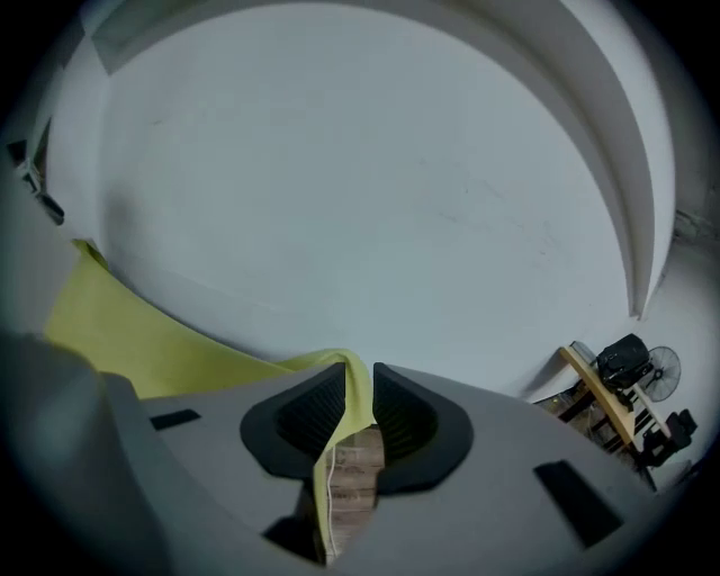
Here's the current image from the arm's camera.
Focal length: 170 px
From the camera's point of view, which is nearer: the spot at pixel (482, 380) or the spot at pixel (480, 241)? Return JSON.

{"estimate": "spot at pixel (480, 241)"}

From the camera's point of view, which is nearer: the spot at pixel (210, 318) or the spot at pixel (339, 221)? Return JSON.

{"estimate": "spot at pixel (339, 221)"}

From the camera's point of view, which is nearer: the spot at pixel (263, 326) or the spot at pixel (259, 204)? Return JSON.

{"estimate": "spot at pixel (259, 204)"}

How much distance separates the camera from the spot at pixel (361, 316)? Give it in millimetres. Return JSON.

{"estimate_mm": 392}

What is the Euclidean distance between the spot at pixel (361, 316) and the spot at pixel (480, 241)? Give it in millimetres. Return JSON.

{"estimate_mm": 313}

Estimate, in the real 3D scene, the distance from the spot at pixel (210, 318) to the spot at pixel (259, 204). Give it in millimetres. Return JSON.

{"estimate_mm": 368}

